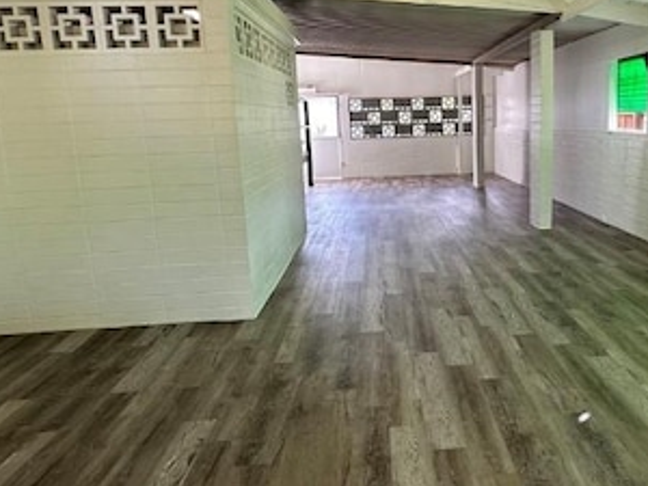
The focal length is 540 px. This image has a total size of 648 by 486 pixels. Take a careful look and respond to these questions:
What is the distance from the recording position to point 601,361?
113 inches

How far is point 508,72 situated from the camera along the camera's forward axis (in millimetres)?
10734

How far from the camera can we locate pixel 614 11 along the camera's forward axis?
4931 mm

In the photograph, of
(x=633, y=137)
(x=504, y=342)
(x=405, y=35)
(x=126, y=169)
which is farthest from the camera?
(x=405, y=35)

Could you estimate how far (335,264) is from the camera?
547cm

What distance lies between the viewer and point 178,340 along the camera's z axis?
3813mm

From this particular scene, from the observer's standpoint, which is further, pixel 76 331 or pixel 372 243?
pixel 372 243

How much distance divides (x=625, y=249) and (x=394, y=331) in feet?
10.4

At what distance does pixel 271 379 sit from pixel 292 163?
10.8 feet

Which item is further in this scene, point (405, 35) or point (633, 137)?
point (405, 35)

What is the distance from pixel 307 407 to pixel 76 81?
254cm

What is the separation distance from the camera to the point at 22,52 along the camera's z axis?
3.76m

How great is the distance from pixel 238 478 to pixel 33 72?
9.40 ft

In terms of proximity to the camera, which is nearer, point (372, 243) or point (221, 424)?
point (221, 424)

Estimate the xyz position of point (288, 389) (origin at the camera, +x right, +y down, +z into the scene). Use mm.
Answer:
(-137, 757, 2993)

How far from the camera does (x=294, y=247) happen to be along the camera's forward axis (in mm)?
6079

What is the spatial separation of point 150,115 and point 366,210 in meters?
4.96

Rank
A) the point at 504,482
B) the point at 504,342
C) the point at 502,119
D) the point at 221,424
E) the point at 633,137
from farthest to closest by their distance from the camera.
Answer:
the point at 502,119 → the point at 633,137 → the point at 504,342 → the point at 221,424 → the point at 504,482

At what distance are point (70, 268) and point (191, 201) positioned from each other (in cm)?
90

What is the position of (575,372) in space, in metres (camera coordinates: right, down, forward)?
(1.39, 0.71, 2.78)

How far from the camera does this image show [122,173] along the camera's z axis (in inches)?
153

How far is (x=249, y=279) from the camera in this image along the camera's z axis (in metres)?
4.03

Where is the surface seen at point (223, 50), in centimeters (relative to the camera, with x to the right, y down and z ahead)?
(-60, -126, 370)
